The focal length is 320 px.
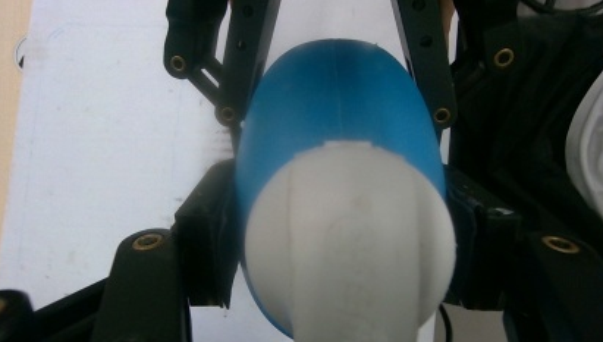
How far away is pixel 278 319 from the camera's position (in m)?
0.066

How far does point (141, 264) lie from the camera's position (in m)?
0.064

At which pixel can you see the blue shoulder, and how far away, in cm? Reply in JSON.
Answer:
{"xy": [333, 97], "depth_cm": 7.9}

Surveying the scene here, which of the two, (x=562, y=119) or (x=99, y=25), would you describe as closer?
(x=99, y=25)

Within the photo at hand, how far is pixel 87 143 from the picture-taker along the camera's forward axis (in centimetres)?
37.1

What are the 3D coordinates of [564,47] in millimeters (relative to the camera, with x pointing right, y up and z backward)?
(333, 156, -402)

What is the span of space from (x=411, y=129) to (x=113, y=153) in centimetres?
38.0

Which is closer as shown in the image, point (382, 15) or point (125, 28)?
point (382, 15)

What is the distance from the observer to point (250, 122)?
92mm

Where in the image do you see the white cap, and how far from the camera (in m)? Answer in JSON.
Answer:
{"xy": [346, 244], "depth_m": 0.056}

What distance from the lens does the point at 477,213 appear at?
7.4 centimetres

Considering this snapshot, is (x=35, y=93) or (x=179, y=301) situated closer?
(x=179, y=301)

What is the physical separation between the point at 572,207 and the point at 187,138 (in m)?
0.477

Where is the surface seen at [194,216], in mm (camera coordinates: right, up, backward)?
(-25, -11, -74)

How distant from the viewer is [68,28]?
38.0 centimetres

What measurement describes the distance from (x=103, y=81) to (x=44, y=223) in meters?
0.182

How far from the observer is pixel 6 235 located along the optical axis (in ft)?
1.228

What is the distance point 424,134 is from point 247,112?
0.165 feet

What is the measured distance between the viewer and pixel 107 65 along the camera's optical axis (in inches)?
14.70
